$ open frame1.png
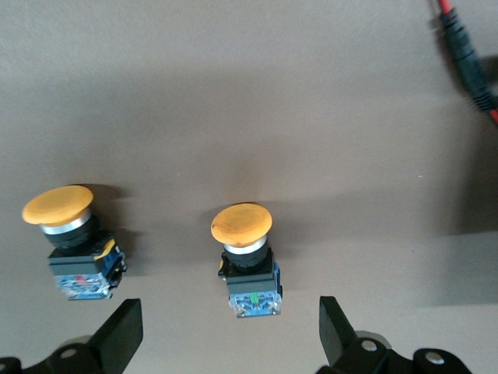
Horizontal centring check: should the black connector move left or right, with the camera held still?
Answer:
Left.
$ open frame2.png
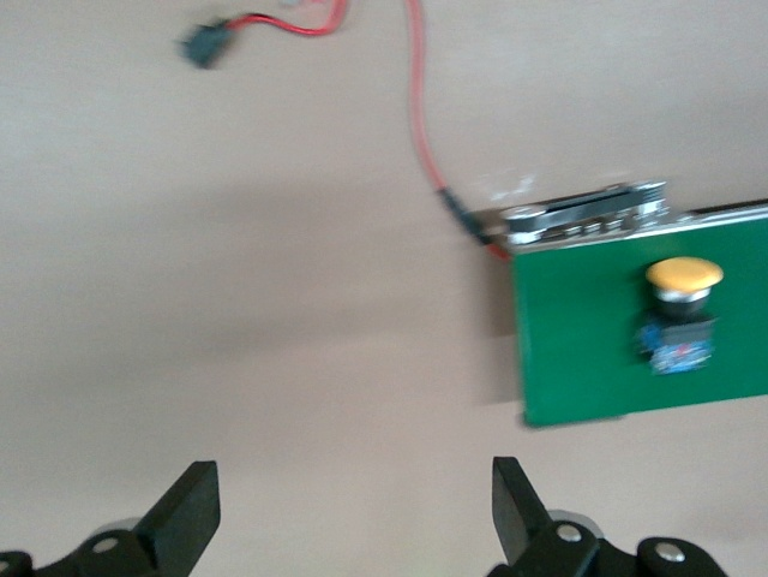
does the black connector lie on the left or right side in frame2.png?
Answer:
Left.
